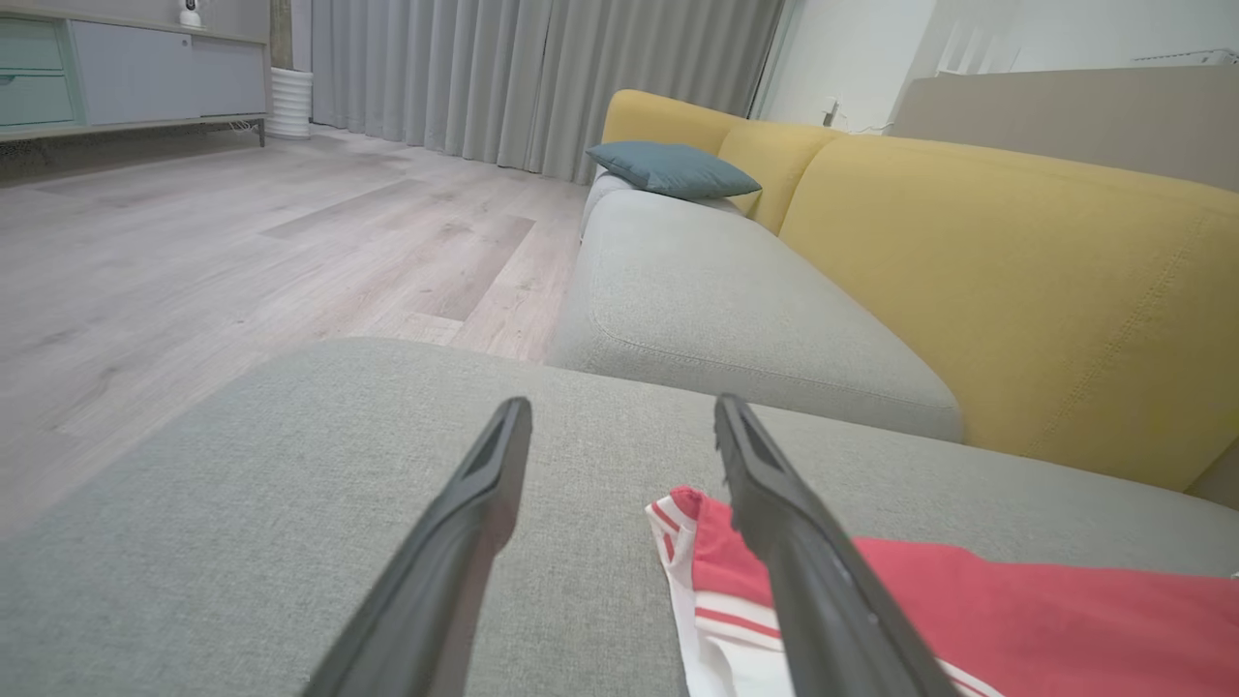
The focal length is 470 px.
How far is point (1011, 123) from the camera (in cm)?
109.7
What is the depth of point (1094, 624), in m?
0.22
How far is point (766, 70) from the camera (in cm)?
314.9
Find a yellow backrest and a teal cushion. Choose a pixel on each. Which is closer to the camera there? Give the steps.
Yellow backrest: at (1042, 267), depth ≈ 61.4 cm
Teal cushion: at (664, 167), depth ≈ 155.5 cm
Comparison: 61.4 < 155.5
Closer to the camera: yellow backrest
